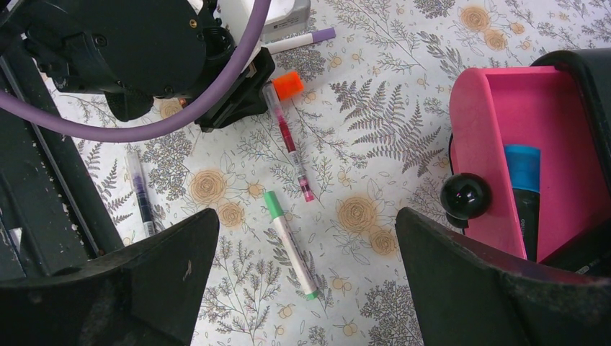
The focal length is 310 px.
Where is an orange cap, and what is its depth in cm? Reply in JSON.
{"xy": [287, 83], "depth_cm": 36.9}
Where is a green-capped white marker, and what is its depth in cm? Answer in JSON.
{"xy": [304, 277], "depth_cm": 32.4}
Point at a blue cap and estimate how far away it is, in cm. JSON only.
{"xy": [522, 155], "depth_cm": 21.5}
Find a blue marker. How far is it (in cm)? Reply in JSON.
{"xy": [134, 167], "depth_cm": 35.2}
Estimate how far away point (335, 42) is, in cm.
40.3
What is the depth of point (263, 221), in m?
0.346
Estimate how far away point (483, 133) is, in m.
0.201
